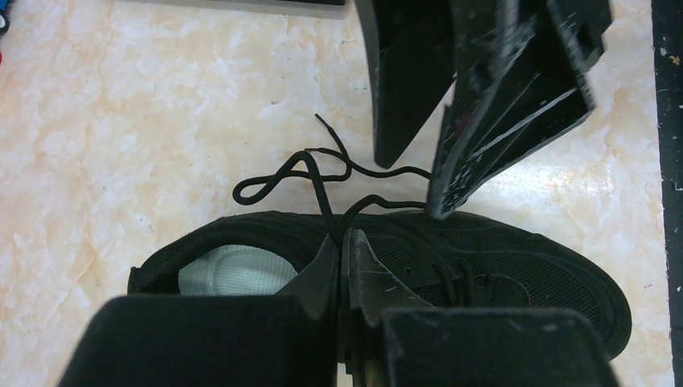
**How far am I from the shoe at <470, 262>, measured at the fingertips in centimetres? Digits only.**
8.0

